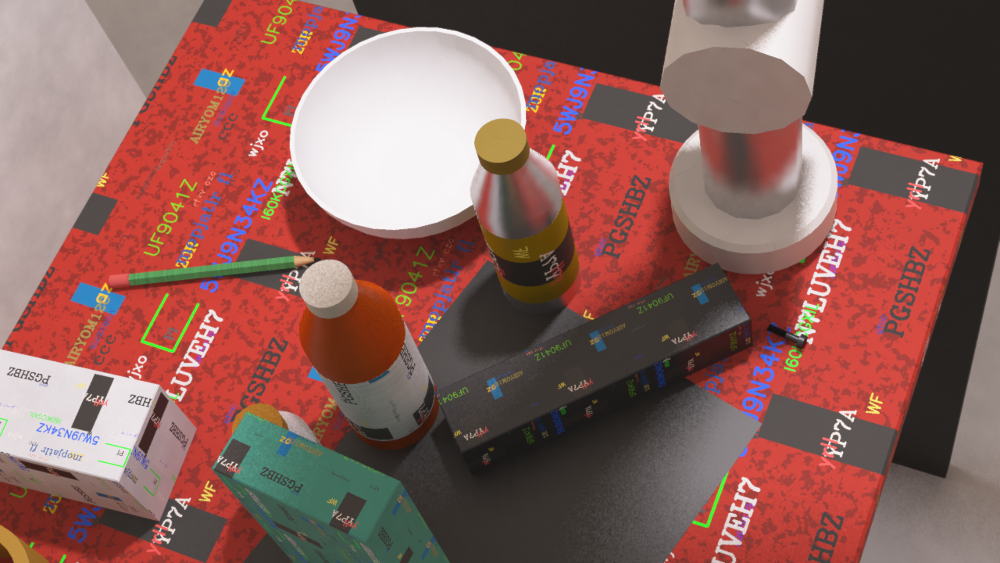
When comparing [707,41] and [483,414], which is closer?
[707,41]

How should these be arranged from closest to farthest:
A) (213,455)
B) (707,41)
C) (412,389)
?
1. (707,41)
2. (412,389)
3. (213,455)

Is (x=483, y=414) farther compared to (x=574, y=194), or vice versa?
(x=574, y=194)

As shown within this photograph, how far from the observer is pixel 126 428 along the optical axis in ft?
3.126

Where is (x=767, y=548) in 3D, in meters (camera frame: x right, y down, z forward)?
(0.157, 0.157, 0.924)

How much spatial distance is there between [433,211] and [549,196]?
163 millimetres

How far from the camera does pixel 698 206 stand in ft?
3.283

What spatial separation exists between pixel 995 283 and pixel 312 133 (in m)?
1.194

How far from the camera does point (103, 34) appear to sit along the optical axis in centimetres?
138.4

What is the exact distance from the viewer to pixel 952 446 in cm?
179.9

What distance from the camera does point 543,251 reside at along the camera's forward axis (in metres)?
0.955

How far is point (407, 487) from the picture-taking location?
38.59 inches

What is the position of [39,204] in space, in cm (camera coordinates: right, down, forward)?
(-39.9, -6.7, 136.4)

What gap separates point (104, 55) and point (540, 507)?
0.666m

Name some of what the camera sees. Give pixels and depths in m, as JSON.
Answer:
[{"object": "bowl", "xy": [401, 130], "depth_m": 1.104}, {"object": "bottle", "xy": [366, 356], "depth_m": 0.889}]

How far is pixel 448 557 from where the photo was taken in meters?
0.954

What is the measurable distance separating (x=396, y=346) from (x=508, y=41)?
571 millimetres

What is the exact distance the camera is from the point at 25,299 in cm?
138.2
